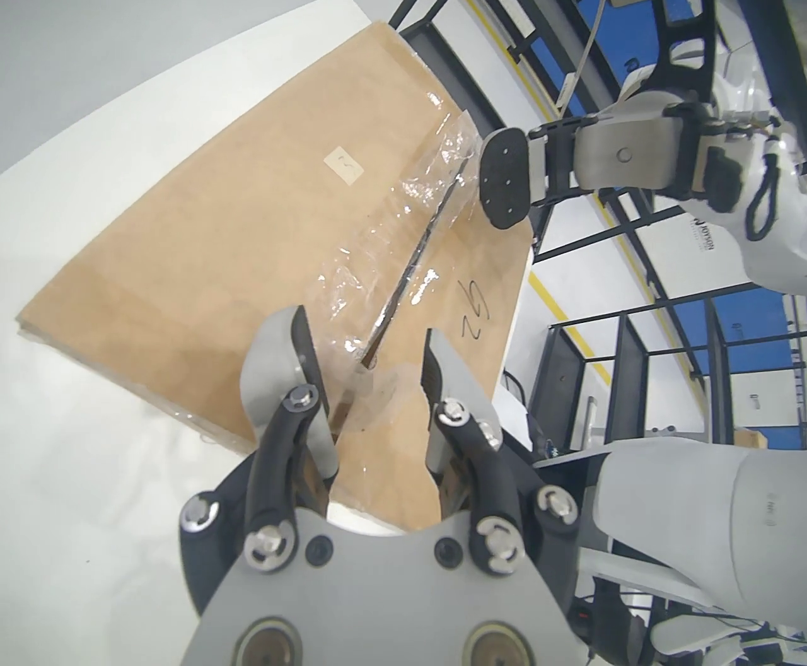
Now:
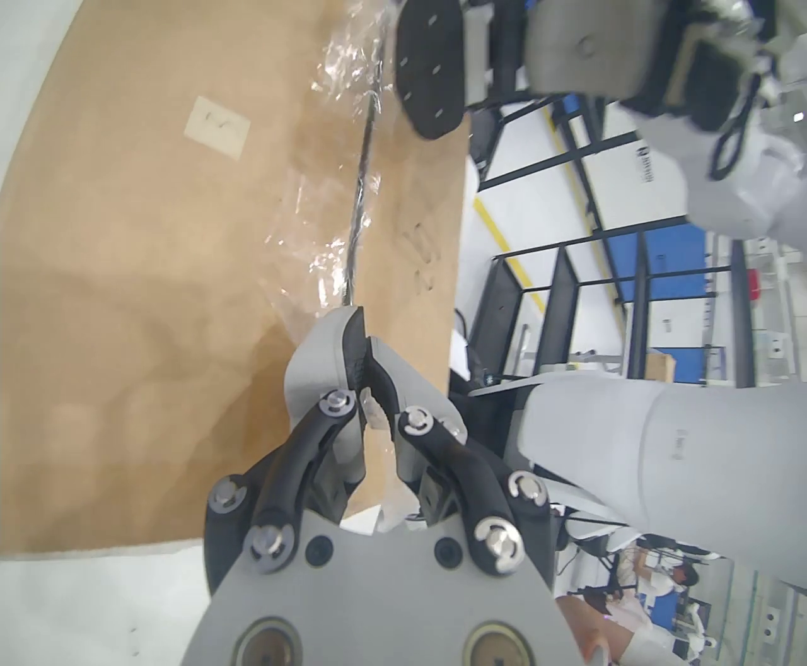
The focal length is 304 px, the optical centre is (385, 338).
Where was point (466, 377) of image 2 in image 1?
[529, 447]
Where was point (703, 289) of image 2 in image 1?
[790, 359]
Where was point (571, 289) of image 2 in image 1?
[639, 359]
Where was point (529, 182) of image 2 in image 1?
[583, 255]
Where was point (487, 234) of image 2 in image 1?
[542, 305]
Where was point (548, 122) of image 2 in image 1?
[596, 201]
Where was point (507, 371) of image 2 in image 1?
[573, 446]
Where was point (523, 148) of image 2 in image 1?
[573, 223]
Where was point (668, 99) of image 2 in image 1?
[693, 187]
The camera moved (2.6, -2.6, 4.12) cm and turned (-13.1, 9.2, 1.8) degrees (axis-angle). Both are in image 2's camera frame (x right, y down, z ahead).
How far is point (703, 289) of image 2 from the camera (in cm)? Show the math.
Match in image 1: (790, 359)
Lens distortion: too large to triangulate
Depth by eye ~ 330.0 cm
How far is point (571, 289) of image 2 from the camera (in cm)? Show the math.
Match in image 1: (639, 359)
Lens distortion: too large to triangulate
Depth by eye ~ 159.9 cm
